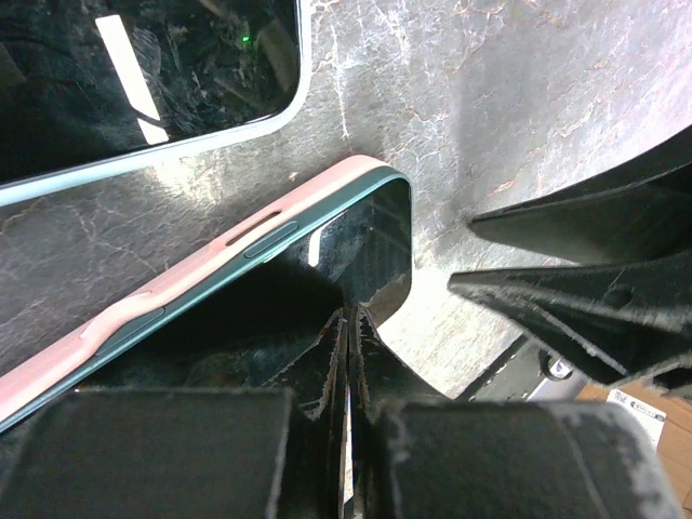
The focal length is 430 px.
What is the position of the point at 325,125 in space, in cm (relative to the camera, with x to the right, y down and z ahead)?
(-0.8, -4.1, 12.9)

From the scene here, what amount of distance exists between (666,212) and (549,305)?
0.052 metres

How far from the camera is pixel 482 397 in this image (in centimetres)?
35.2

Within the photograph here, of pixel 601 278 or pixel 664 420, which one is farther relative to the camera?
pixel 664 420

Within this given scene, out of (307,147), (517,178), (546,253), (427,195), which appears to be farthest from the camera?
(517,178)

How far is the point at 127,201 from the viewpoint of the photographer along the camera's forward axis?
0.325 ft

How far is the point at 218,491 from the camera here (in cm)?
2.9

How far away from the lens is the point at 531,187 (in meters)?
0.248

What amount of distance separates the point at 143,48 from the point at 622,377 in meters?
0.187

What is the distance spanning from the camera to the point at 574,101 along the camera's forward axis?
239mm

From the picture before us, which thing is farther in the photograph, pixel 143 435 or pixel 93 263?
pixel 93 263

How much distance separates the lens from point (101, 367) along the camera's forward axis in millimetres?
97

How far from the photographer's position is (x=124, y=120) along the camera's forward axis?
8.1cm

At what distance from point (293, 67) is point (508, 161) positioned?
0.489 feet

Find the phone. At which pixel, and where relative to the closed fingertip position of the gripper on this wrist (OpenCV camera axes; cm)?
(373,233), offset (0.9, -2.8, -0.9)

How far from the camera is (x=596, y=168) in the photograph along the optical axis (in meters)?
0.311

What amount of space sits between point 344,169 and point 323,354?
61 mm

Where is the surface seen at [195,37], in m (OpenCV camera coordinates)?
(-0.031, -0.044, 0.083)
